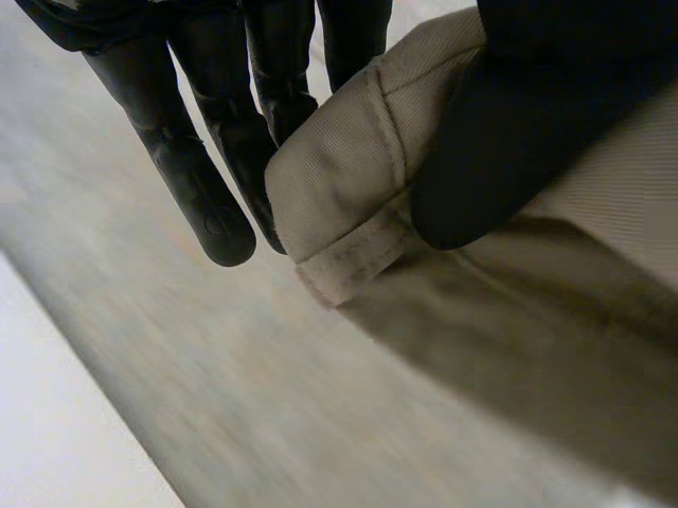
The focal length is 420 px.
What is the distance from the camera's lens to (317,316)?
1.851 feet

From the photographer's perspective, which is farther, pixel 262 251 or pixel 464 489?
pixel 262 251

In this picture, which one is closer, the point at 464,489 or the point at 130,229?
the point at 464,489

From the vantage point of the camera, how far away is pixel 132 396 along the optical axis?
1.859 ft

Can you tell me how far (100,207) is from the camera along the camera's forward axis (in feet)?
2.074

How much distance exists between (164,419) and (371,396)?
0.918ft

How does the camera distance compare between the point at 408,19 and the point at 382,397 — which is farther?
the point at 408,19

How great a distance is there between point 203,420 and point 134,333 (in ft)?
0.522

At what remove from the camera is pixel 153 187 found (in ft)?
2.069

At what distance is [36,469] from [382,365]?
1.547 ft

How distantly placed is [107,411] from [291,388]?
0.831ft

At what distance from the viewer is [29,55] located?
0.708 metres

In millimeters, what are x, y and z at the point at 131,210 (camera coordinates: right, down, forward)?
(-315, -72, 626)

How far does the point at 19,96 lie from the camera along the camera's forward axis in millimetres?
692

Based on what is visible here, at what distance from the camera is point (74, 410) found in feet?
1.825

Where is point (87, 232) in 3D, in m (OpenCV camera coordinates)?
(-0.383, -0.038, 0.626)

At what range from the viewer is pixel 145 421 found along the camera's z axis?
1.829 feet
